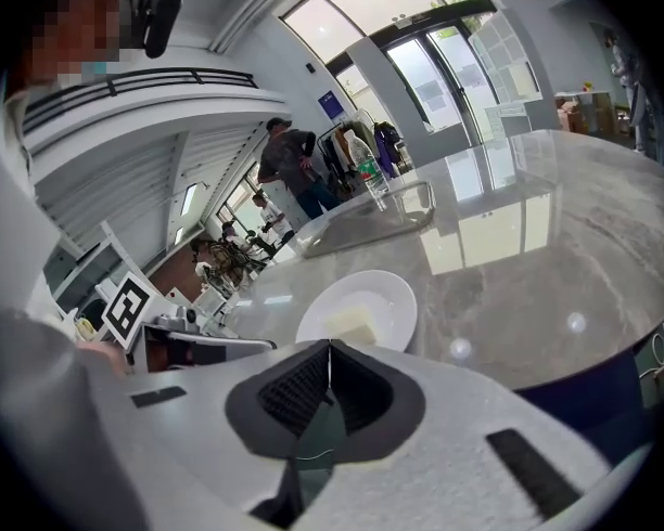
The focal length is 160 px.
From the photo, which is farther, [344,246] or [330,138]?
[330,138]

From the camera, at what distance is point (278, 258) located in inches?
24.86

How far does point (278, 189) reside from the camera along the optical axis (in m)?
3.215

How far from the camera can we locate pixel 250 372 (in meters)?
0.058

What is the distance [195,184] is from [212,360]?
11.854 feet

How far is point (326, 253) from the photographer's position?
15.66 inches

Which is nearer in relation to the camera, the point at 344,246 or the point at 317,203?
the point at 344,246

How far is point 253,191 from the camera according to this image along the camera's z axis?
3.790 meters

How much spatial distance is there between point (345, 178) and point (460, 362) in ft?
9.793

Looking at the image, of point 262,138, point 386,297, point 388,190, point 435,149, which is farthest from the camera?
point 262,138

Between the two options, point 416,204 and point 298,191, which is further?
point 298,191

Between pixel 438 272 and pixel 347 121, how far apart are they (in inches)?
122.90

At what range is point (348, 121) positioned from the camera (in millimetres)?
2153

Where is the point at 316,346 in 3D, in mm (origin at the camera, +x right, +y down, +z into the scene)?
(-10, 54, 103)

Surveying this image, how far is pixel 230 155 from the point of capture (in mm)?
2913

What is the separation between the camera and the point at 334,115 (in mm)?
2264

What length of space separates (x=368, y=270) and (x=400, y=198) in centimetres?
25.9

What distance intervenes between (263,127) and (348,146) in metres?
3.687

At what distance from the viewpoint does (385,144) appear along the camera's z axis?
2.182 metres

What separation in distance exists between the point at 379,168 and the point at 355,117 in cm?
268.6

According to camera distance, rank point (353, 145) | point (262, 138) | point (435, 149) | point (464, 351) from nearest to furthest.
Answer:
point (464, 351) < point (353, 145) < point (435, 149) < point (262, 138)

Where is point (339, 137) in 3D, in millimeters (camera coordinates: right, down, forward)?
(120, -2046, 2181)

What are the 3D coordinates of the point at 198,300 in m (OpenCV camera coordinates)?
(-2.881, 0.789, 2.902)
